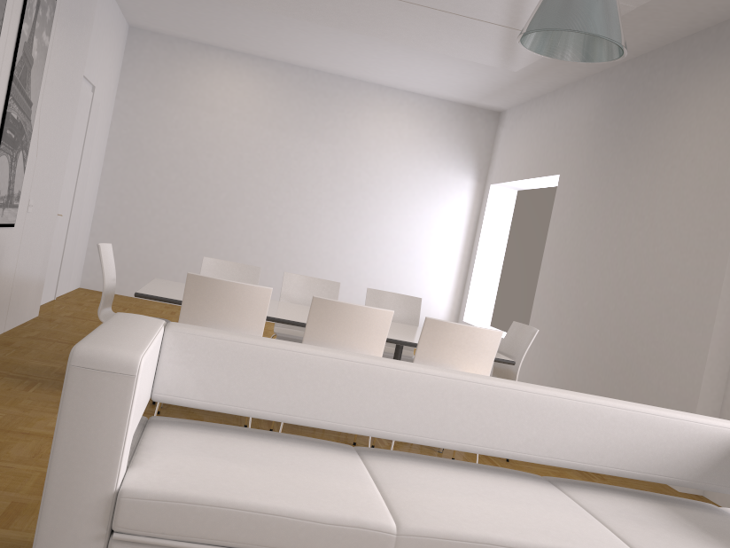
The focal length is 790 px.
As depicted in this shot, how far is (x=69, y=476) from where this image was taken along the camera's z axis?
2001 millimetres

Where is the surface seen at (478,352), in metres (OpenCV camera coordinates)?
(0.66, 0.46, 4.59)

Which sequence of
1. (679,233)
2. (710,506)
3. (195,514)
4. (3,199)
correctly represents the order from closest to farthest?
1. (195,514)
2. (710,506)
3. (3,199)
4. (679,233)

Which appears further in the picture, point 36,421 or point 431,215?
point 431,215

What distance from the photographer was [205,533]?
2.06 m

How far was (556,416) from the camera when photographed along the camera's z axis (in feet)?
9.49

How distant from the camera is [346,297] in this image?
10.9 m

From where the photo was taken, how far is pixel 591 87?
8275 mm

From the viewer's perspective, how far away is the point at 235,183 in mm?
10574

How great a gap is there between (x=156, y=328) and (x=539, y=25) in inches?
77.1

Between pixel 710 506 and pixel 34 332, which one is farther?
pixel 34 332

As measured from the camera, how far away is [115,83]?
33.0 feet

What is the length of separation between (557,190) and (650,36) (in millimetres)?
2189

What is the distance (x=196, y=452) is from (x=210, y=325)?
1983 millimetres

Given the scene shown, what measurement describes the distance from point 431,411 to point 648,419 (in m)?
0.84

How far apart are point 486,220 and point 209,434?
8.71 m

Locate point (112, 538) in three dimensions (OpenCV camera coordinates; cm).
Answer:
(-66, 69, 204)

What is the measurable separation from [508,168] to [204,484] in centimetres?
875

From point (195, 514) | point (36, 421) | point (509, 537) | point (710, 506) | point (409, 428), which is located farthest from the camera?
point (36, 421)

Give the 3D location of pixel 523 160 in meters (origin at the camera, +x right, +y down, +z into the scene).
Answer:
(1.98, -1.41, 9.85)

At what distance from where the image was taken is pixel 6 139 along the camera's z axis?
533 centimetres

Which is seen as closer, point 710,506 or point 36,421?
point 710,506

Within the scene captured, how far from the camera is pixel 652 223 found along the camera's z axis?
259 inches
